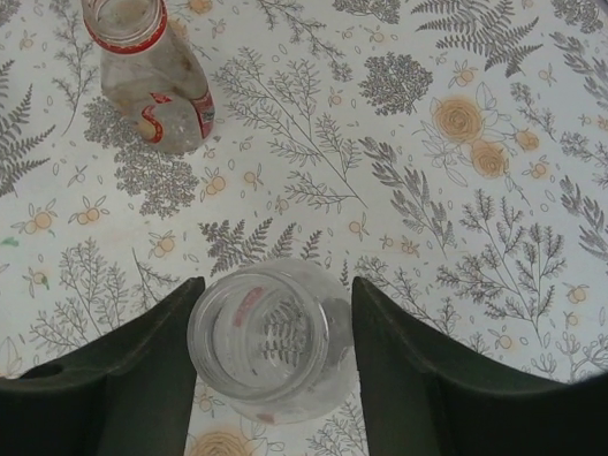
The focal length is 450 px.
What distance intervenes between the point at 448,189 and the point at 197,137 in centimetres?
19.7

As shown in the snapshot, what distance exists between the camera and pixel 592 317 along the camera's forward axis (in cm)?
33.9

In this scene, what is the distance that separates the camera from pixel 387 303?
119 millimetres

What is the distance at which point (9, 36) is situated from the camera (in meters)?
0.362

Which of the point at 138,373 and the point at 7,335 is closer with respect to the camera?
the point at 138,373

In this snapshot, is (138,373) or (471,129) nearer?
(138,373)

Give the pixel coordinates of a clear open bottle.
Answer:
[265, 341]

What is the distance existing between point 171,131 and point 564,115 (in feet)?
1.046

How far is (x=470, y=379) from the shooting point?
71 millimetres

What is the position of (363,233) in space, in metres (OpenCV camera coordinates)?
(0.044, 0.004, 0.342)

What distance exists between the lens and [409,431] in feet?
0.274

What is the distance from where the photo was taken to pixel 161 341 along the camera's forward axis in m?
0.095

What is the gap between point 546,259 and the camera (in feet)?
1.141

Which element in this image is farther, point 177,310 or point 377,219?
point 377,219

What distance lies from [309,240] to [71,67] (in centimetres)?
24.0

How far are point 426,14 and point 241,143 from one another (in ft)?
0.665

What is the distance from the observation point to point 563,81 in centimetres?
39.2

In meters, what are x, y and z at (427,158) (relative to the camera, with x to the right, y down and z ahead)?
(0.097, -0.055, 0.362)
